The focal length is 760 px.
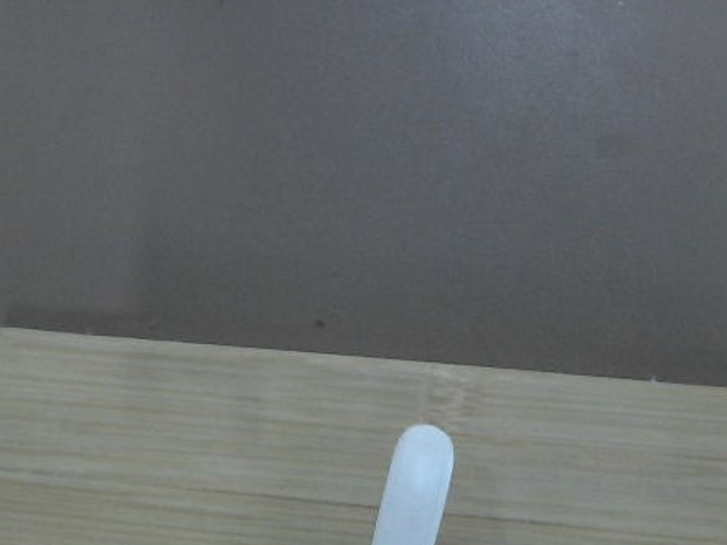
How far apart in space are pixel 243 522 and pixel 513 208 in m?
0.128

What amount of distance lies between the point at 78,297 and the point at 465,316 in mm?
128

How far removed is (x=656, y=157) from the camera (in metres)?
0.246

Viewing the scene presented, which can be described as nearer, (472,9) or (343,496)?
(343,496)

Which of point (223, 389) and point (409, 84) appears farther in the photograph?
point (409, 84)

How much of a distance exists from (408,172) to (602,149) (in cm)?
6.5

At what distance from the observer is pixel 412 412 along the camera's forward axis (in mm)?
228

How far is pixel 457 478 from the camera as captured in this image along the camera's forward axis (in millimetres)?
225

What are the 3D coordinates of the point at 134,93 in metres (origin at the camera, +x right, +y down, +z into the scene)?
(-0.079, -0.062, 0.263)

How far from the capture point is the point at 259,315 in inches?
9.89

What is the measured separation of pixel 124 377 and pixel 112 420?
0.042 feet

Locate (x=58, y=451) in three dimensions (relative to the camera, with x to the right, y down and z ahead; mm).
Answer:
(-91, 53, 236)

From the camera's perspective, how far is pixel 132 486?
0.763ft

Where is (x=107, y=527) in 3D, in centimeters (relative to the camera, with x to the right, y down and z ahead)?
(-7.5, 7.5, 23.2)

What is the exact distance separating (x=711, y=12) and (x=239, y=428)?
0.676ft

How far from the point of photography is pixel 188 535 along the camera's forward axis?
0.753 feet

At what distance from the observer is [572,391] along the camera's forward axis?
0.225 metres

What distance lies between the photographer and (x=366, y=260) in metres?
0.250

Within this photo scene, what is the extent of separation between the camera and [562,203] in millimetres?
247

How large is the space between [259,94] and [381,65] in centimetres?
4.3
